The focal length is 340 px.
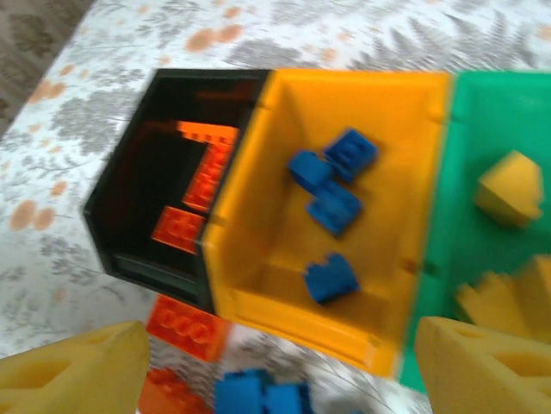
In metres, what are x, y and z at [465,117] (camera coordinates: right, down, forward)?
(0.104, -0.050, 0.186)

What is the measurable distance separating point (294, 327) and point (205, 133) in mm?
196

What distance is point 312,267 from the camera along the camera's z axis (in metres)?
0.23

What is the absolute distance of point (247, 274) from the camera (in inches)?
9.56

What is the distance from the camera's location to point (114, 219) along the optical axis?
0.28m

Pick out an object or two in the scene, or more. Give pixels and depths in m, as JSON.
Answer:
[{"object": "red-orange brick", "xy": [184, 327], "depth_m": 0.256}, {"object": "orange-yellow bin", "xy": [284, 303], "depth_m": 0.215}, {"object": "green bin", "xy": [482, 112], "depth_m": 0.207}, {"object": "black bin", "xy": [142, 185], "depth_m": 0.297}]

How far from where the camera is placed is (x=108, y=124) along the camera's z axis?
419 millimetres

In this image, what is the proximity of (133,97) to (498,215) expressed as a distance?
1.359 feet

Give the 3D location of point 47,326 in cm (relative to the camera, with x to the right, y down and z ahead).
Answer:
(-22.4, 11.6, 32.4)

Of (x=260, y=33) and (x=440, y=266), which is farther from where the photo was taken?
(x=260, y=33)

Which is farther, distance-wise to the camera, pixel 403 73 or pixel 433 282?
pixel 403 73

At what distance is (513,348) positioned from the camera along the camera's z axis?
71mm

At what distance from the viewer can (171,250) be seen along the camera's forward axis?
0.995 ft

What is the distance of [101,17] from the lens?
21.21 inches

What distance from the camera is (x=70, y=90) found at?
0.48 metres

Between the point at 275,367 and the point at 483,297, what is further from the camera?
the point at 275,367

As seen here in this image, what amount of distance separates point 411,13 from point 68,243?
0.43 m

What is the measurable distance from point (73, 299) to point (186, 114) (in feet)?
0.70
